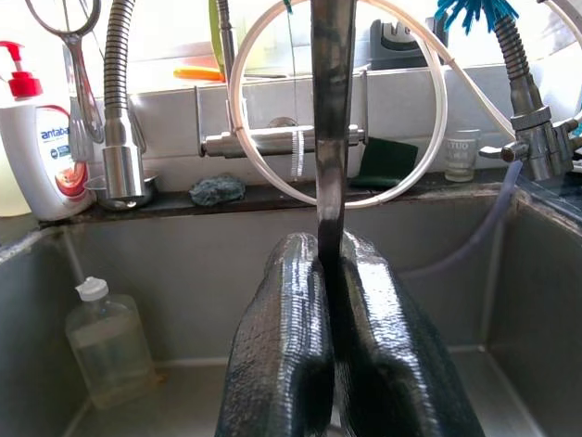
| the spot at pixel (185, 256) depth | 18 inches |
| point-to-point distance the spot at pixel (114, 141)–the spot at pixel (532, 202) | 15 inches |
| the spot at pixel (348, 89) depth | 3 inches |
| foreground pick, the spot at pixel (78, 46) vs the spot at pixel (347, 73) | The spot at pixel (347, 73) |
